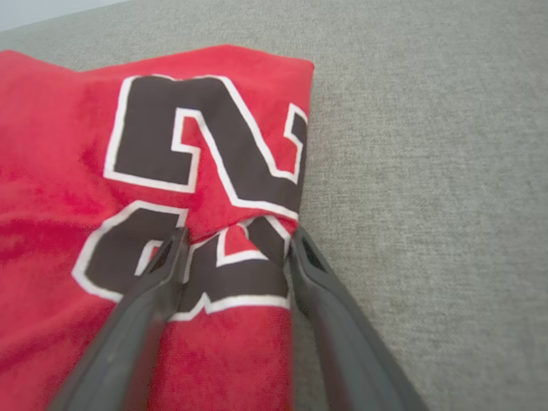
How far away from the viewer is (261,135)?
102 millimetres

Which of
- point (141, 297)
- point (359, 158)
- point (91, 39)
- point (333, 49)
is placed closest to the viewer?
point (141, 297)

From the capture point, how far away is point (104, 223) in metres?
0.090

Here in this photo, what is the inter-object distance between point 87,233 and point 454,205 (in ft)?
0.414

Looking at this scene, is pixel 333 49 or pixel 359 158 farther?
pixel 333 49

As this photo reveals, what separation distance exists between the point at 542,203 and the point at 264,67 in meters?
0.111

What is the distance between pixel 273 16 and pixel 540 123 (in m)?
0.154

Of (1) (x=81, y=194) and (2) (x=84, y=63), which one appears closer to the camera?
(1) (x=81, y=194)

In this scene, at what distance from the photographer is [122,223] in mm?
91

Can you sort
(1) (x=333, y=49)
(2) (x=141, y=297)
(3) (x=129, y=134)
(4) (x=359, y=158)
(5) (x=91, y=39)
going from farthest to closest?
(5) (x=91, y=39)
(1) (x=333, y=49)
(4) (x=359, y=158)
(3) (x=129, y=134)
(2) (x=141, y=297)

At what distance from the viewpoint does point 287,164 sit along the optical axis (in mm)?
102

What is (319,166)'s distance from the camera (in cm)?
11.6

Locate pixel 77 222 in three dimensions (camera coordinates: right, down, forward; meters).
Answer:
(-0.067, 0.006, 0.088)

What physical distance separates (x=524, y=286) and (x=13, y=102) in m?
0.193

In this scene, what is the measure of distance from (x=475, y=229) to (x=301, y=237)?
57mm

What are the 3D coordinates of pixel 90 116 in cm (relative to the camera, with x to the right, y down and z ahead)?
(-6.5, -3.2, 9.4)

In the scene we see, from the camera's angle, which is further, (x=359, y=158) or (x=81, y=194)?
(x=359, y=158)

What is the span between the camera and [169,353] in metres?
0.076

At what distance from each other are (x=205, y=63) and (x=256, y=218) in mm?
70

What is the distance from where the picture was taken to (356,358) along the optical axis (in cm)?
6.3

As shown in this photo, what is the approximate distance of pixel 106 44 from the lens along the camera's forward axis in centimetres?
19.9

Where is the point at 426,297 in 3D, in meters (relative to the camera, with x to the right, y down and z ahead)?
(0.046, 0.028, 0.087)

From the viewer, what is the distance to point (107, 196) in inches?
3.61
